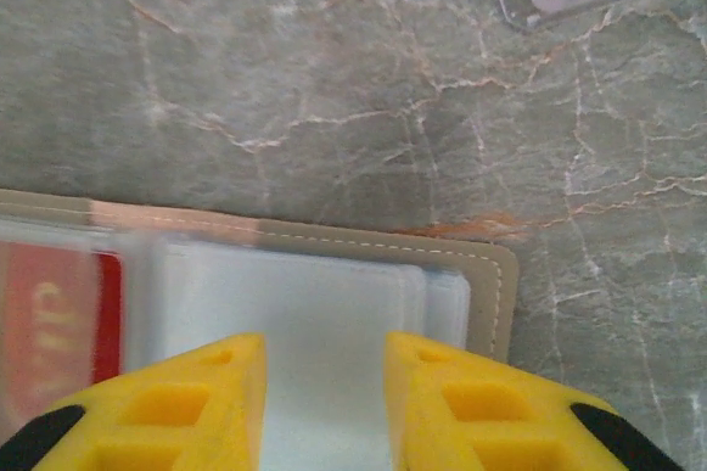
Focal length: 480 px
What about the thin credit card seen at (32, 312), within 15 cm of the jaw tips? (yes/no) yes
